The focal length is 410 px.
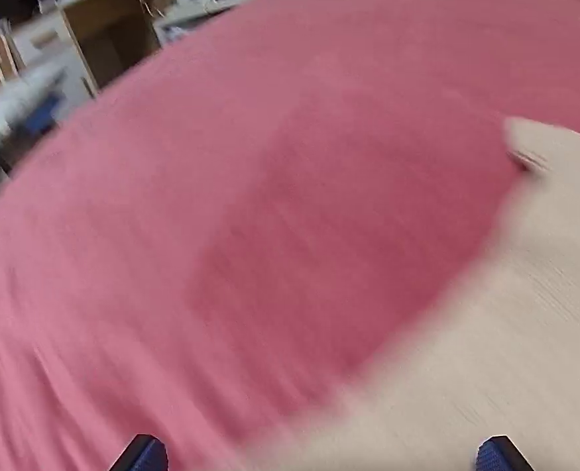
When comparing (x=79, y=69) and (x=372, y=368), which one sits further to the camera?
(x=79, y=69)

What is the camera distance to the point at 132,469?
8.1 cm

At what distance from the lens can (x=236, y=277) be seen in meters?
0.202

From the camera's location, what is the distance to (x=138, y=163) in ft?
1.127

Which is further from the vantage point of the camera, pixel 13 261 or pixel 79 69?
pixel 79 69

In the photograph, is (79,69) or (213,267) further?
(79,69)

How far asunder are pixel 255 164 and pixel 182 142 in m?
0.103

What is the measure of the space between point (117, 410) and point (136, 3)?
2128 millimetres

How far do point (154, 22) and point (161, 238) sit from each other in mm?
1879

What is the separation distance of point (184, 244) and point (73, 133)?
414 mm

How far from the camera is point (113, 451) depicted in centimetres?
14.8

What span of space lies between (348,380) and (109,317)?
0.142 meters

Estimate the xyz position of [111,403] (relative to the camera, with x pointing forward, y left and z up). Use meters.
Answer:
(0.167, 0.087, -0.075)

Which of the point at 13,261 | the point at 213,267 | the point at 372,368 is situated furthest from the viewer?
the point at 13,261

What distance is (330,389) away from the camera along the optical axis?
0.143 meters

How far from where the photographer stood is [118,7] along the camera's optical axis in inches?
63.95

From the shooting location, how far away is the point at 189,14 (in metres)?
1.587

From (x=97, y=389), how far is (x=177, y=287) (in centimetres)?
6.8

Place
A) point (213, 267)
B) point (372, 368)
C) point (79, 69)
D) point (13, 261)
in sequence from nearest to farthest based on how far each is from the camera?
point (372, 368) < point (213, 267) < point (13, 261) < point (79, 69)

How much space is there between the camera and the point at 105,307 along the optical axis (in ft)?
0.710

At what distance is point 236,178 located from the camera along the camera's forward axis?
27.0 cm

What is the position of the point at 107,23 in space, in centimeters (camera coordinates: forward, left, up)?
(159.2, 85.8, 104.7)

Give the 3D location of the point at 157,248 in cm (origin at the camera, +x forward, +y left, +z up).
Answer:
(24.1, 8.1, -0.5)
